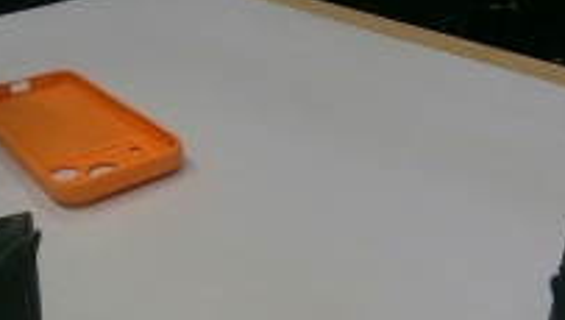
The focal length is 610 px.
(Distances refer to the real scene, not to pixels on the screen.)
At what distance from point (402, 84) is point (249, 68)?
11.2cm

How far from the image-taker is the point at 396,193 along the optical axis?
316 millimetres

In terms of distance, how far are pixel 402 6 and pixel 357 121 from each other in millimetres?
1320

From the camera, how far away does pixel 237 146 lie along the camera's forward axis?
0.353m

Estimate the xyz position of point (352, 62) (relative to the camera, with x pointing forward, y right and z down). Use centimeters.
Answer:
(47.4, 5.1, -7.3)

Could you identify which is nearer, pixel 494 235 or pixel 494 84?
pixel 494 235

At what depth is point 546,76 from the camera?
0.518 metres

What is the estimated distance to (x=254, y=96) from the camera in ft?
1.364

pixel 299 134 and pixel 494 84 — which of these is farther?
pixel 494 84

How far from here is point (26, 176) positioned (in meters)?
0.314

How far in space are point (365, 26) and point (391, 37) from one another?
80 mm

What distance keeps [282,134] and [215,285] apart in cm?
13.9

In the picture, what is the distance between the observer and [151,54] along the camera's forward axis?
47.4 cm

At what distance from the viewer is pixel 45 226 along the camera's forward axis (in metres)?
0.277

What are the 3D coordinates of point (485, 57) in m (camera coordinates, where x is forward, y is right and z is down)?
(0.550, 0.175, -0.088)

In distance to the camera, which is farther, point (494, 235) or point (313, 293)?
point (494, 235)

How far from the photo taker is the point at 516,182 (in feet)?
1.086
